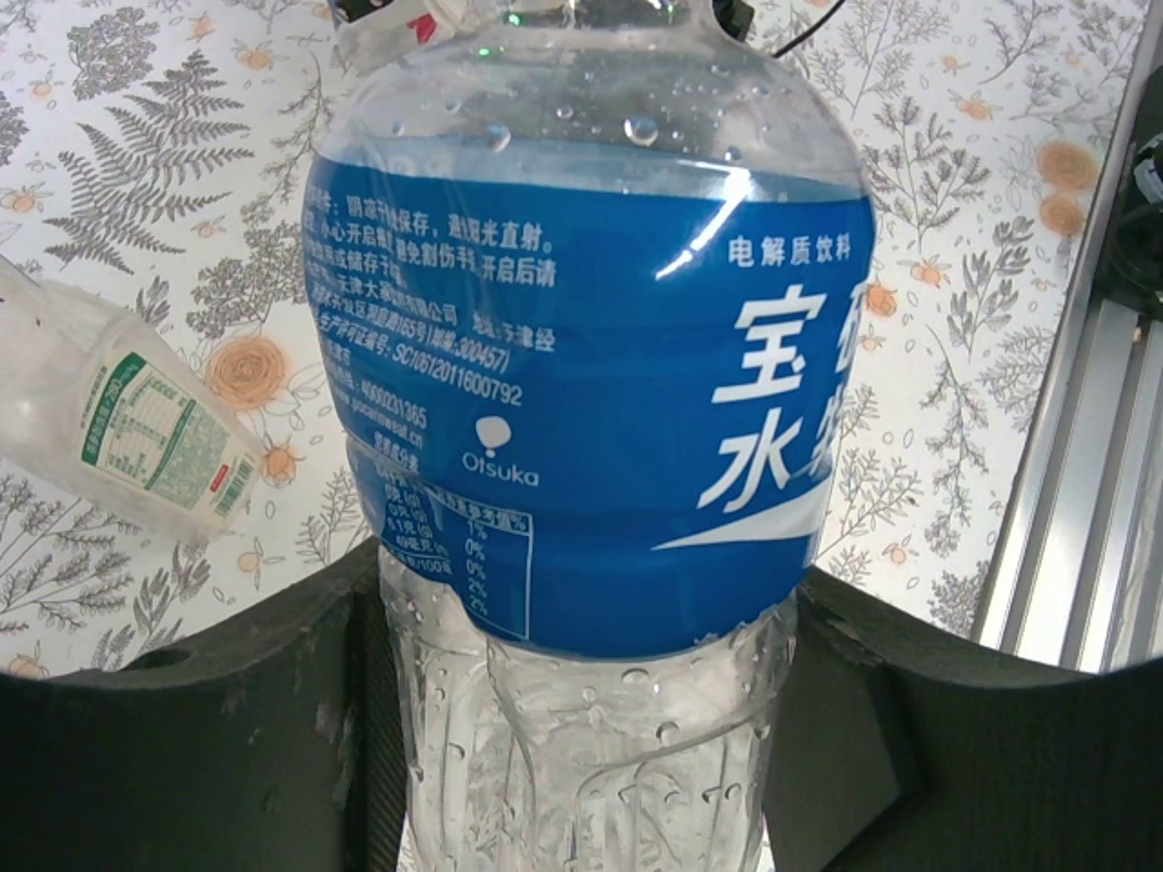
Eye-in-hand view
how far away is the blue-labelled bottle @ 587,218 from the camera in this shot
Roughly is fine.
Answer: 6 cm
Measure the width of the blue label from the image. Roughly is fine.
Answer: 5 cm
